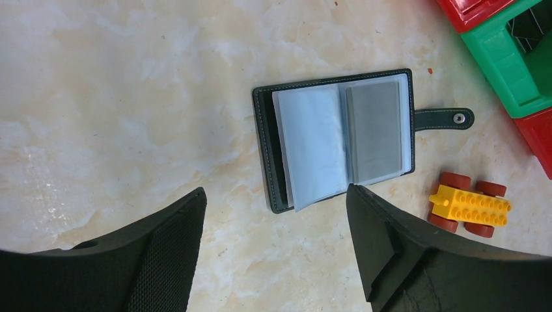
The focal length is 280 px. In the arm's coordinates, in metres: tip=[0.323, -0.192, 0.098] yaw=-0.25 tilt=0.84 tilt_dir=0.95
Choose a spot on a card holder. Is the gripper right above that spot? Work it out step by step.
Card holder: pixel (357, 87)
Going straight down, the gripper lands at: (242, 170)
Offset right in the image ~ 0.097 m
Offset up in the image ~ 0.068 m
Image right, in the arm's axes = (cos(yaw), sin(yaw)) = (cos(-0.25), sin(-0.25)) = (0.969, -0.247)
Image up, in the arm's axes = (-sin(yaw), cos(yaw)) = (0.247, 0.969)
Move = offset right * image right + offset up * image up = 0.097 * (0.969, -0.247) + 0.068 * (0.247, 0.969) = (0.111, 0.042) m
New position = tip + move = (0.323, -0.192) + (0.111, 0.042) = (0.434, -0.150) m
Length of the move = sqrt(0.111**2 + 0.042**2) = 0.119 m
Lined up (within 0.02 m)? 0.119 >= 0.02, so no
